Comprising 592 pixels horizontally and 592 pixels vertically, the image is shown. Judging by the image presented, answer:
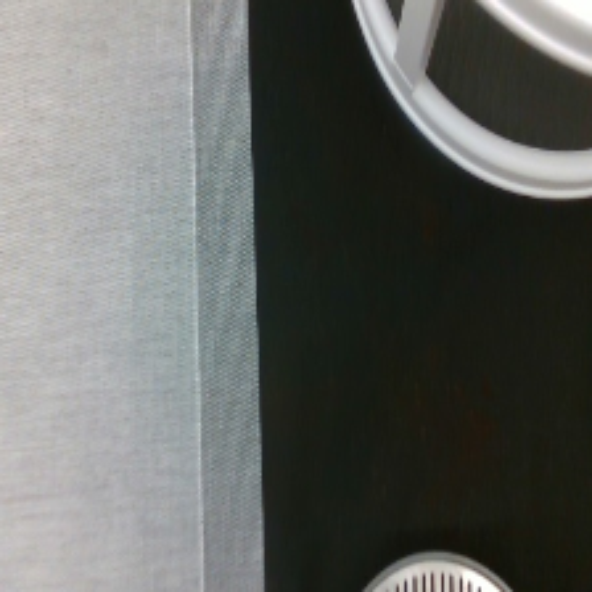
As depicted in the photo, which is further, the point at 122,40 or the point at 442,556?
the point at 122,40

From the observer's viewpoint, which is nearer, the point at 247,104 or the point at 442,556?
the point at 442,556

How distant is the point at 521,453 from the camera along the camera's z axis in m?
0.442

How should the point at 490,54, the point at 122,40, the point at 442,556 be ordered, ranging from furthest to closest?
the point at 122,40 > the point at 490,54 > the point at 442,556

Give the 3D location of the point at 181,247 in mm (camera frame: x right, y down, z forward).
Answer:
(-89, -24, 462)

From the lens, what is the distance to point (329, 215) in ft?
1.505

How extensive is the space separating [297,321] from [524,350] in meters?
0.156

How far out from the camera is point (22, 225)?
468mm

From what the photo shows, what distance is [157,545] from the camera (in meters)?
0.448

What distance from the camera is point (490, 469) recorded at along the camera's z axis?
0.442 m

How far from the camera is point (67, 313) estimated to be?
1.516ft

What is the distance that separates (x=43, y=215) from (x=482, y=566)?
34.1cm

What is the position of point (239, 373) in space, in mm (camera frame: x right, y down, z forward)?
(-47, 36, 454)

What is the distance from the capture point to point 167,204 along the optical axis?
46.5 cm

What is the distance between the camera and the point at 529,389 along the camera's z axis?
0.445 meters

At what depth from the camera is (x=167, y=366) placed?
45.6 centimetres

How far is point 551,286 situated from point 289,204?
0.185 metres

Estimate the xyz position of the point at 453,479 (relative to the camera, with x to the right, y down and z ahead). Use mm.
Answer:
(100, 83, 443)

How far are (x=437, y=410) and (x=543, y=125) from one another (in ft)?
0.481

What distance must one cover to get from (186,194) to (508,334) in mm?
235

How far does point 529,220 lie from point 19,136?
364 mm

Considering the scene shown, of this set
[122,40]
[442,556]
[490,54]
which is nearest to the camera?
[442,556]
